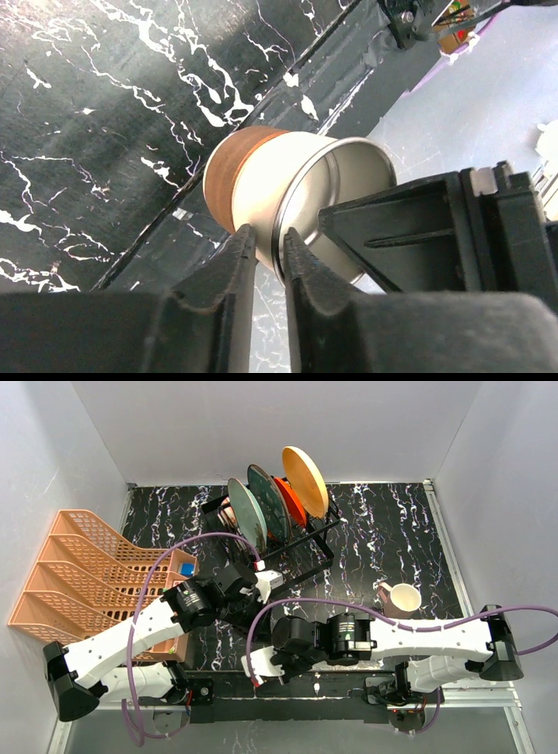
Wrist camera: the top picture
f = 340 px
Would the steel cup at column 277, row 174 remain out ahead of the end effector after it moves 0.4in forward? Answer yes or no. Yes.
